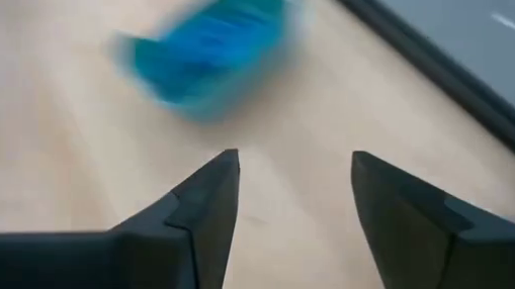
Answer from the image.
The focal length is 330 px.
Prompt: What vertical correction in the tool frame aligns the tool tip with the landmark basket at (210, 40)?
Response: up 8 millimeters

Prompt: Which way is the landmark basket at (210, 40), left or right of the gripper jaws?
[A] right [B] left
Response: [B]

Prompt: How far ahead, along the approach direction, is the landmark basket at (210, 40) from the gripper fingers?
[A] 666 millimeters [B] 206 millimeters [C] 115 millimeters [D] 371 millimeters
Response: [B]

